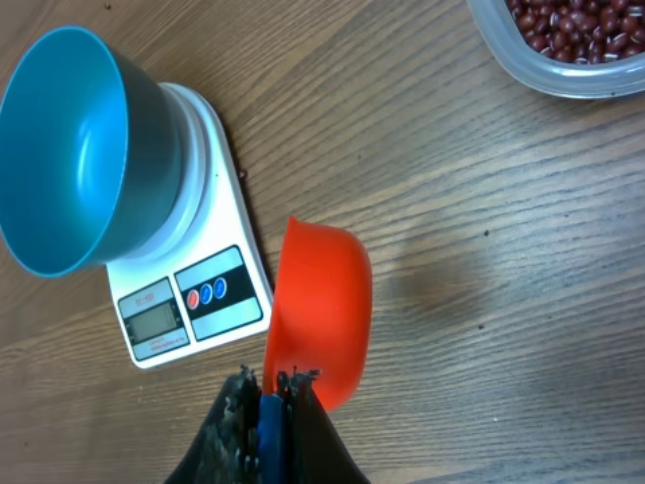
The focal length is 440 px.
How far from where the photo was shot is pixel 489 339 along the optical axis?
0.245 meters

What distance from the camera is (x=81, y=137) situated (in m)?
0.343

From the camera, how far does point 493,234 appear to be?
24.6 cm

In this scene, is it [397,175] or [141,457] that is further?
[141,457]

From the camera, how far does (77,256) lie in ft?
1.012

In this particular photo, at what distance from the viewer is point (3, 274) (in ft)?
1.629

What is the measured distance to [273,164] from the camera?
0.315 metres

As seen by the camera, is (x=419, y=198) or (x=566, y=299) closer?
(x=566, y=299)

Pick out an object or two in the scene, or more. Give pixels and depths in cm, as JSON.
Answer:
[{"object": "red scoop", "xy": [320, 312], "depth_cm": 13.0}]

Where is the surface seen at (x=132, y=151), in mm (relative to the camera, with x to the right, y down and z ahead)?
(-108, -52, 239)

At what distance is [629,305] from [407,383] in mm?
118

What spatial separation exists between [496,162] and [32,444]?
1.752 feet

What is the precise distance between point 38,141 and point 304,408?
0.355 metres

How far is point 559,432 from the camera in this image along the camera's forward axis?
22.9 cm

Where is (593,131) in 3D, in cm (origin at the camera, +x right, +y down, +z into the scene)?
(13.3, -5.5, 22.7)

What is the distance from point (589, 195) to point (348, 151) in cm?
13.4

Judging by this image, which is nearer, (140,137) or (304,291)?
(304,291)

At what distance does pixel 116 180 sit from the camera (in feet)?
1.119
